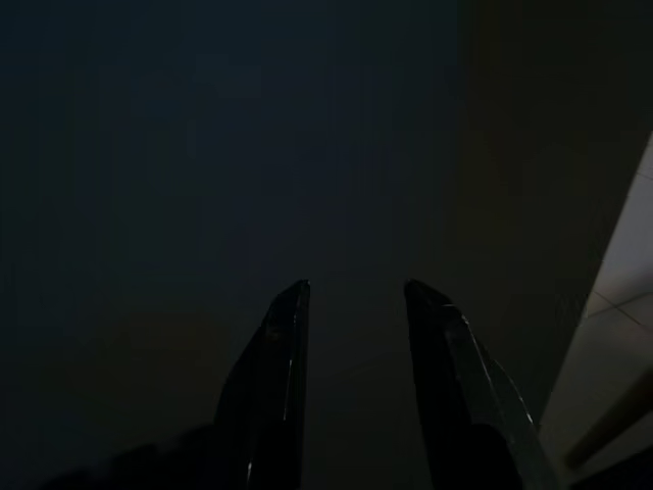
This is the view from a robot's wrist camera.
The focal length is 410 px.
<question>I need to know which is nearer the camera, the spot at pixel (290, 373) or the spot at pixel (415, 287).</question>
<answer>From the camera's viewpoint, the closer of the spot at pixel (290, 373) and the spot at pixel (415, 287) is the spot at pixel (290, 373).</answer>
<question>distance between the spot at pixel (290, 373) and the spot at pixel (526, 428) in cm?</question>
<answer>The segment joining the spot at pixel (290, 373) and the spot at pixel (526, 428) has a length of 4.2 centimeters.</answer>
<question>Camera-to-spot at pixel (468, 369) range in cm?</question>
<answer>The estimated depth of the spot at pixel (468, 369) from the camera is 7.6 centimeters.</answer>
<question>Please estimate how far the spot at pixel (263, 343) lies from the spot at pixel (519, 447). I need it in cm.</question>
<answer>As the crow flies, the spot at pixel (263, 343) to the spot at pixel (519, 447) is 4.8 centimeters.</answer>
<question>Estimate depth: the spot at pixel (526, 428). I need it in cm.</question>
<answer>The spot at pixel (526, 428) has a depth from the camera of 6.6 centimeters.</answer>
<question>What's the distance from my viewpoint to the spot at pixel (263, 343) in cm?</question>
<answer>The spot at pixel (263, 343) sits 8.2 centimeters from the camera.</answer>
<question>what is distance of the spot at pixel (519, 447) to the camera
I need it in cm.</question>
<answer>Along the camera's viewing axis, the spot at pixel (519, 447) is 6.3 centimeters out.</answer>
